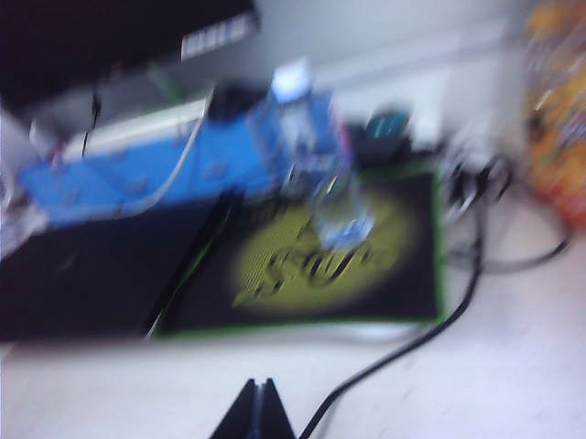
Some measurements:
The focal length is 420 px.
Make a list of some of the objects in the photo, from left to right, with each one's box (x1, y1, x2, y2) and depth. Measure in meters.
- black monitor: [0, 0, 256, 109]; 0.701 m
- black mouse pad: [0, 201, 214, 341]; 0.478 m
- black cable: [81, 90, 102, 157]; 0.806 m
- white cable: [91, 89, 213, 220]; 0.641 m
- black mouse pad: [159, 174, 444, 334]; 0.444 m
- clear plastic water bottle: [272, 59, 374, 250]; 0.389 m
- black cable: [446, 220, 573, 275]; 0.456 m

